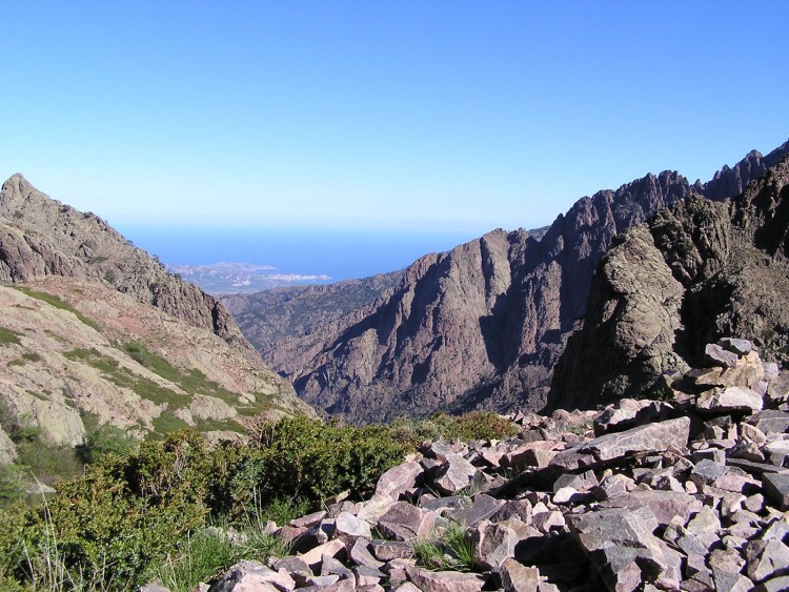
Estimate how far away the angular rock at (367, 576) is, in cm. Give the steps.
Edges: (355, 576), (385, 576)
True size ~ 33.2 cm
Size in pixels = 385 - 355 = 30 px
Focal length ~ 630 px
Depth = focal length * true size / size in pixels = 630 * 33.2 / 30 = 697.2 cm
